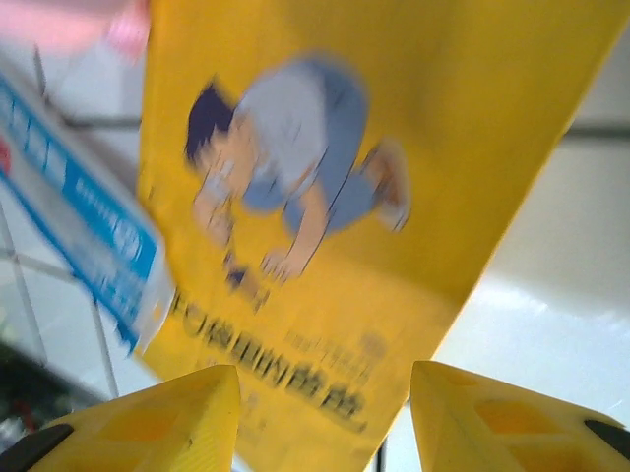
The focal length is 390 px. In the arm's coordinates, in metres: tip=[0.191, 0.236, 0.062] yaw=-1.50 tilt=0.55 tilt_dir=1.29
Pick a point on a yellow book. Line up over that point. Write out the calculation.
Yellow book: at (345, 152)
Spot straight below the gripper: (385, 313)
Gap right in the image ≈ -0.014 m
Gap up in the image ≈ 0.051 m
Image right, in the arm's axes = (cos(yaw), sin(yaw)) = (cos(-1.50), sin(-1.50)) = (0.071, -0.997)
Image up, in the arm's axes = (-sin(yaw), cos(yaw)) = (0.997, 0.071)
Move = gap right × image right + gap up × image up = -0.014 × (0.071, -0.997) + 0.051 × (0.997, 0.071) = (0.050, 0.018) m
Goal = tip + move = (0.191, 0.236) + (0.050, 0.018) = (0.241, 0.254) m
Length of the move = √(0.050² + 0.018²) = 0.053 m
Lined up to begin with (within 0.02 m)? 0.053 ≥ 0.02, so no
